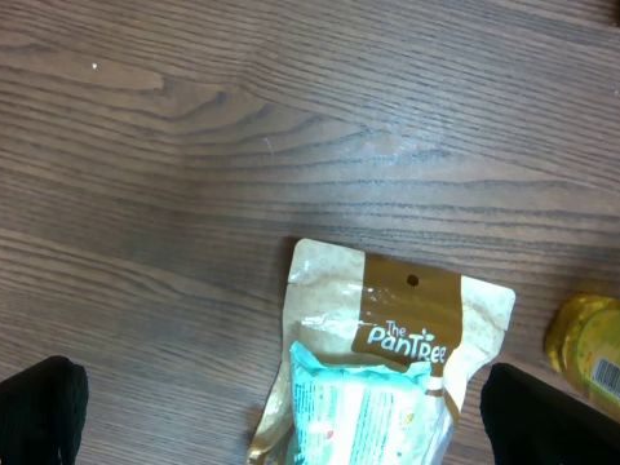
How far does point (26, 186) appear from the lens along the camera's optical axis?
26.0 centimetres

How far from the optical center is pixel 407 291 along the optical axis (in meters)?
0.258

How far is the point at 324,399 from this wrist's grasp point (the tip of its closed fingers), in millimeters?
150

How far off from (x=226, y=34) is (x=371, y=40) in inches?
3.50

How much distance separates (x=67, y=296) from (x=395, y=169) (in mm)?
234

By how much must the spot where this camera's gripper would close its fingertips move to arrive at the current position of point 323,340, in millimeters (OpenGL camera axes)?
(16, -29, -151)

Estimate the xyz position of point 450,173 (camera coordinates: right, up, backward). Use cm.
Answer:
(8.9, 3.7, -27.5)

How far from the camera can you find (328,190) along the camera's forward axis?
27.2 centimetres

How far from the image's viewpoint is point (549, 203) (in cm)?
28.1

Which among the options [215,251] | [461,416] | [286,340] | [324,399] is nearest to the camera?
[324,399]

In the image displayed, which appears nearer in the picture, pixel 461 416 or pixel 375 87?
pixel 375 87

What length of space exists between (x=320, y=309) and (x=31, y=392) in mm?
179

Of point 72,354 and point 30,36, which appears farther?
point 72,354

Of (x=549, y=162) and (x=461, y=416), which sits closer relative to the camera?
(x=549, y=162)

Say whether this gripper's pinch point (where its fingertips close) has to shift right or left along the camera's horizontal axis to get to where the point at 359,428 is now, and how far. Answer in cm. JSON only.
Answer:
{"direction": "right", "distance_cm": 3.5}

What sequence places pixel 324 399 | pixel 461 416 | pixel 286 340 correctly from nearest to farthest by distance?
pixel 324 399 < pixel 286 340 < pixel 461 416

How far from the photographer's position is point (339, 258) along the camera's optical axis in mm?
252

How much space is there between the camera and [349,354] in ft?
0.811

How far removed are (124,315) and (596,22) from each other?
351 millimetres

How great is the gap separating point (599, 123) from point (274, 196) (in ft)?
0.688

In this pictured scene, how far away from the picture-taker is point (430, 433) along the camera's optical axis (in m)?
0.248

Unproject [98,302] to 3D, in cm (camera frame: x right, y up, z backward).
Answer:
(-14.3, -4.8, -27.4)

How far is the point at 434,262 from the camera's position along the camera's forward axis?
283mm

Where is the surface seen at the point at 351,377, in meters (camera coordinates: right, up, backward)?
(0.023, -0.080, -0.232)

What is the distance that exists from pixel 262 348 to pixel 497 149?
0.200m

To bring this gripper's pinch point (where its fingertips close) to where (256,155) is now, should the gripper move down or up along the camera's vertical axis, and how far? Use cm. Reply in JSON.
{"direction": "up", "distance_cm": 8.3}

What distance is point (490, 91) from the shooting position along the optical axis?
0.268 m
